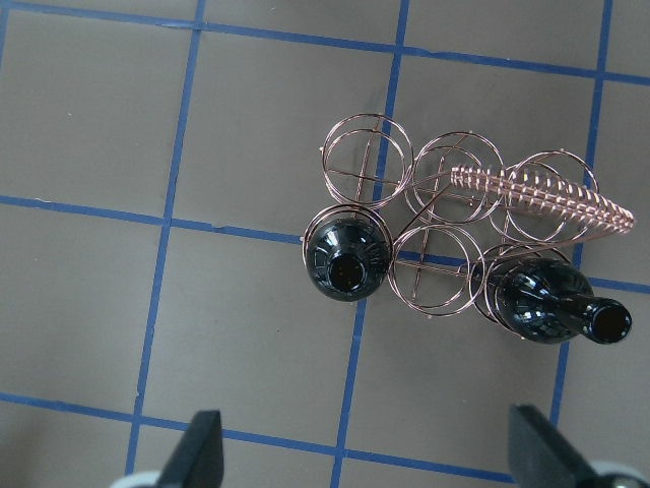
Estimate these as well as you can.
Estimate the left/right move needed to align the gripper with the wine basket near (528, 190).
Right by 3.4 inches.
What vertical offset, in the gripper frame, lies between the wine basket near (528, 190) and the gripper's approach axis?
Up by 3.0 inches.
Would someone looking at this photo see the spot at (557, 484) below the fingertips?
Yes.
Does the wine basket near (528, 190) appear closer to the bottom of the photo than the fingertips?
No.
